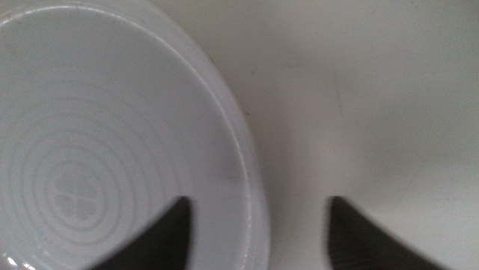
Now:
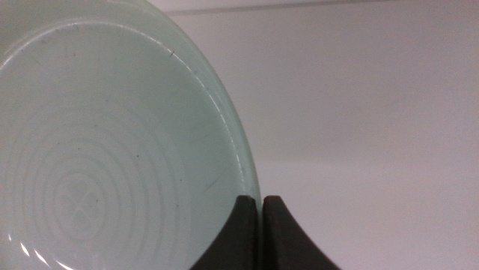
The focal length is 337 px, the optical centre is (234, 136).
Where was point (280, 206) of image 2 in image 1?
on the gripper
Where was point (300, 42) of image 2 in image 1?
out of view
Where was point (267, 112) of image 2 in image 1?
out of view
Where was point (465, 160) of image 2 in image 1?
out of view
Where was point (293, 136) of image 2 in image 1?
out of view
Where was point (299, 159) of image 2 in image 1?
out of view
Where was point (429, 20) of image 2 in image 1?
out of view
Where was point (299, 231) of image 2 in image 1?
on the gripper
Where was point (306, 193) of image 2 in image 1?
out of view
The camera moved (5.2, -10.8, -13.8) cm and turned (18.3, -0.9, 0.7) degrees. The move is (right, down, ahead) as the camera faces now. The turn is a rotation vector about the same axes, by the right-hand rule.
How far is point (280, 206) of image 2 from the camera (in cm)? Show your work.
In image 1: it moves with the camera, so can't triangulate
Estimated depth ~ 10.8 cm
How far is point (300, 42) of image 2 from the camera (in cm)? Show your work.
In image 1: out of view, so can't triangulate
Estimated depth ~ 28.5 cm
